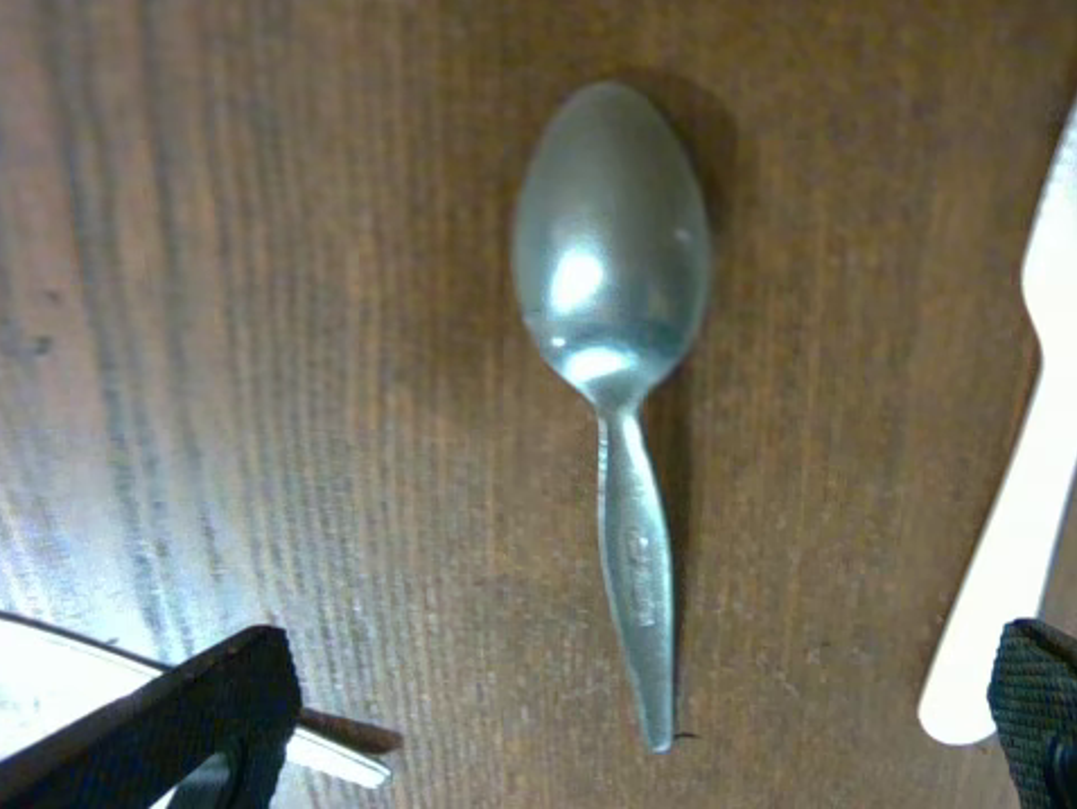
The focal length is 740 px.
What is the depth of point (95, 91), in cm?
9.5
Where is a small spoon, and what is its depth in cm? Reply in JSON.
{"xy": [610, 236], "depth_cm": 10.4}
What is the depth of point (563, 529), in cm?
13.4
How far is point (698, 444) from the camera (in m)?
0.13
